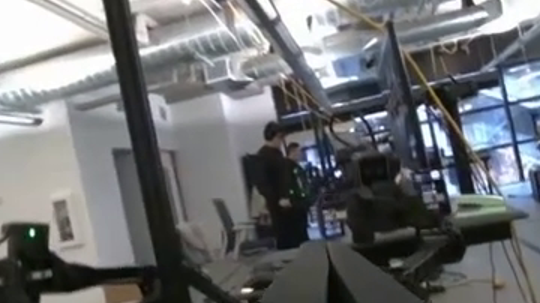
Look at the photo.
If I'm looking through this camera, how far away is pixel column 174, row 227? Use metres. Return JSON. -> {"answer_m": 0.83}
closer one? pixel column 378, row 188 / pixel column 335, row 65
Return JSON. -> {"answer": "pixel column 378, row 188"}
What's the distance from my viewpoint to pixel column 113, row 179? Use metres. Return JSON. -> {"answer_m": 5.59}
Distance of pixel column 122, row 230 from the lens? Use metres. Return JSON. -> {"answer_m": 5.52}
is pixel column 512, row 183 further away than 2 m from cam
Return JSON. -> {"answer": true}
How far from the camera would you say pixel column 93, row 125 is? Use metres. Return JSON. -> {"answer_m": 5.51}
